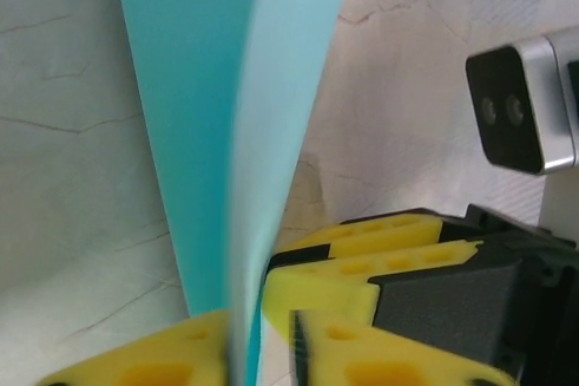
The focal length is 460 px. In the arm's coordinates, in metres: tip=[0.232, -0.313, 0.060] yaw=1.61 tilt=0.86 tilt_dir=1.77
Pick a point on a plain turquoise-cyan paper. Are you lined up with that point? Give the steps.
Plain turquoise-cyan paper: pixel (231, 32)
Spot straight below the gripper: (141, 259)
Gap right in the image ≈ 0.029 m
Gap up in the image ≈ 0.056 m
Image right, in the arm's axes = (cos(yaw), sin(yaw)) = (cos(1.61), sin(1.61)) = (-0.039, 0.999)
Image up, in the arm's axes = (-sin(yaw), cos(yaw)) = (-0.999, -0.039)
Move = gap right × image right + gap up × image up = 0.029 × (-0.039, 0.999) + 0.056 × (-0.999, -0.039) = (-0.057, 0.027) m
New position = tip + move = (0.232, -0.313) + (-0.057, 0.027) = (0.175, -0.286) m
Length of the move = √((-0.057)² + 0.027²) = 0.063 m
Lined up (within 0.02 m)? 0.063 ≥ 0.02, so no
